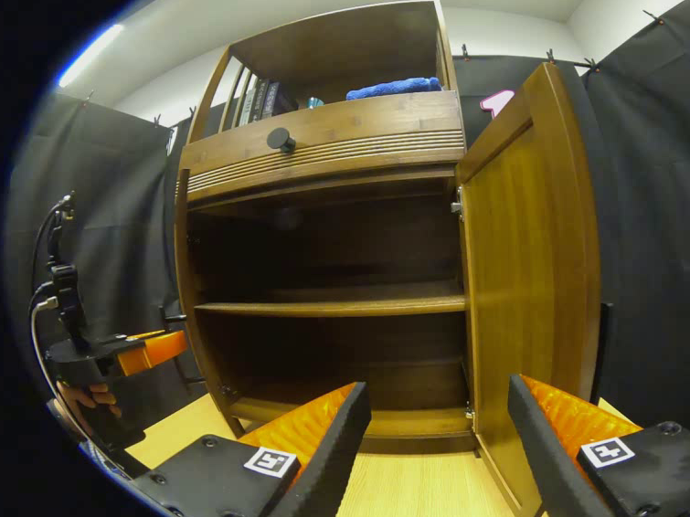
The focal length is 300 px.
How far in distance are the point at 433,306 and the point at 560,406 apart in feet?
1.104

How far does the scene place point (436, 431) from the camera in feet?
1.478

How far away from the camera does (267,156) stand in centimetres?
48.9

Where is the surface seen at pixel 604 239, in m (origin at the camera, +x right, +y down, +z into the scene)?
(0.886, -0.079, 0.714)

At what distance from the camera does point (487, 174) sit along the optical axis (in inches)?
10.00

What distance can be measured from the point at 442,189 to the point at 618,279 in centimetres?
78.9

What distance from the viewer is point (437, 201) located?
773mm

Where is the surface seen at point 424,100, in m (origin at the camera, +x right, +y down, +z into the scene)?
(0.113, -0.301, 0.410)

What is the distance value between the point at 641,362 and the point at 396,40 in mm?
1443

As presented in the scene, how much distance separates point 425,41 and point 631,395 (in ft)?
5.058

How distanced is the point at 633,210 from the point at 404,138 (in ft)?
2.938

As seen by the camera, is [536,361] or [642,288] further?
[642,288]

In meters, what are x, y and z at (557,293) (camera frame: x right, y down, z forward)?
(0.117, 0.023, 0.131)

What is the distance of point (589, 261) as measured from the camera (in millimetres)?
99

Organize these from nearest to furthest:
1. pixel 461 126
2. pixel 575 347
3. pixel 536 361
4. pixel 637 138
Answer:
pixel 575 347
pixel 536 361
pixel 461 126
pixel 637 138

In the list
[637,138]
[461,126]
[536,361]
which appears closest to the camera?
[536,361]

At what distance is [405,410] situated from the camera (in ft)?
1.805

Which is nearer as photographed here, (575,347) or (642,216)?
(575,347)

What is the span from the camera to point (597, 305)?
9.9cm

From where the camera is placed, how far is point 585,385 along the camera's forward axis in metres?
0.100

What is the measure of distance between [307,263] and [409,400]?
0.530 meters

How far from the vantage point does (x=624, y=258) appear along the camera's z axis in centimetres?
66.7

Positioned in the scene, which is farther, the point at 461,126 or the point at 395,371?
the point at 395,371
